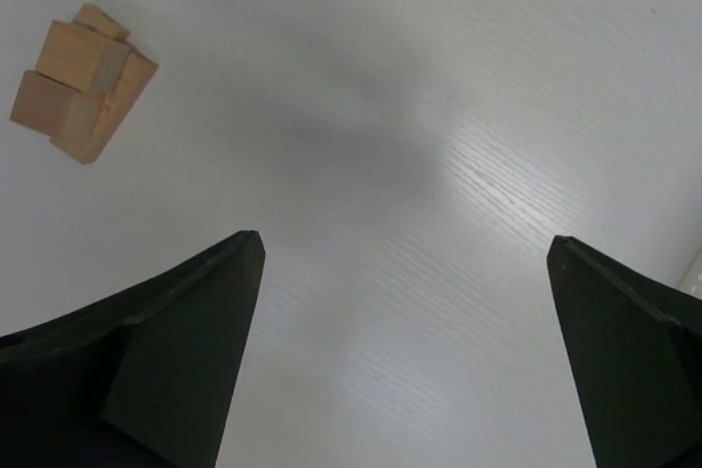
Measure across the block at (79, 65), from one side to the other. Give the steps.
Physical size ≈ 3.1 cm
Edges: (71, 85), (93, 33)
Apparent size = √((93 - 71)² + (85 - 33)²) = 56 px
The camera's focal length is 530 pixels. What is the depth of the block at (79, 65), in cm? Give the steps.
Depth = focal length · physical size / apparent size = 530 · 3.1 / 56 = 29.3 cm
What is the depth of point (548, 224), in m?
0.345
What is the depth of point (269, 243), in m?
0.339
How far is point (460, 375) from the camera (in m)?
0.357
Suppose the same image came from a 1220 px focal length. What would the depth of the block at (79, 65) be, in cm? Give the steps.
Depth = focal length · physical size / apparent size = 1220 · 3.1 / 56 = 67.5 cm
